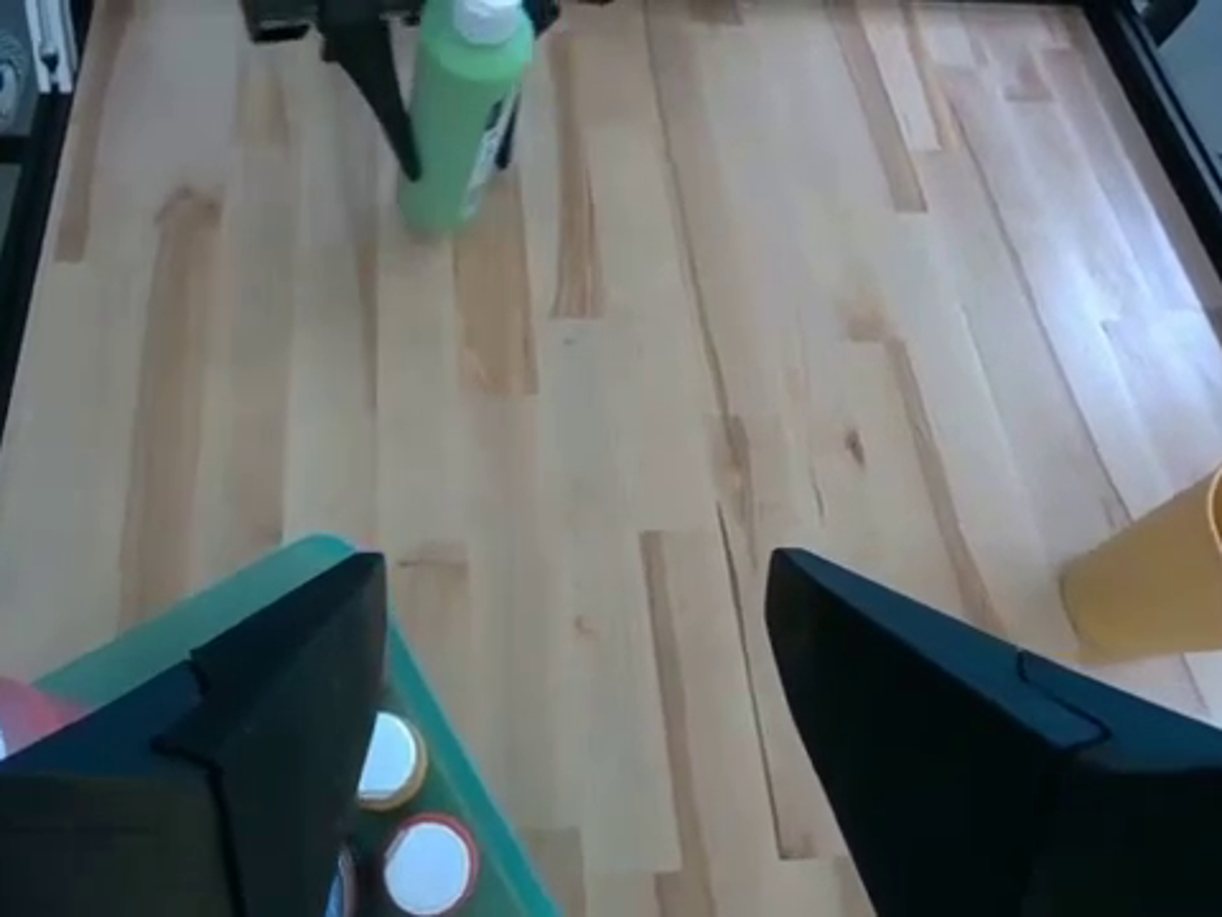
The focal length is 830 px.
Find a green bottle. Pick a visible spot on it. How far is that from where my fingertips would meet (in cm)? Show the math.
Where the fingertips would meet: at (598, 591), depth ≈ 10.9 cm
Green bottle: at (474, 59), depth ≈ 34.0 cm
Ahead = object depth - fingertip depth = 34.0 - 10.9 = 23.1 cm
Right of the fingertips ≈ -2.8 cm
Down from the fingertips ≈ -17.9 cm
Total distance = sqrt(ahead^2 + right^2 + down^2) = sqrt(23.1^2 + (-2.8)^2 + (-17.9)^2) = 29.4 cm
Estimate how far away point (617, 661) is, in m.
0.39
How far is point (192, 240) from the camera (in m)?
0.47
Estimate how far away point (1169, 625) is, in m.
0.37
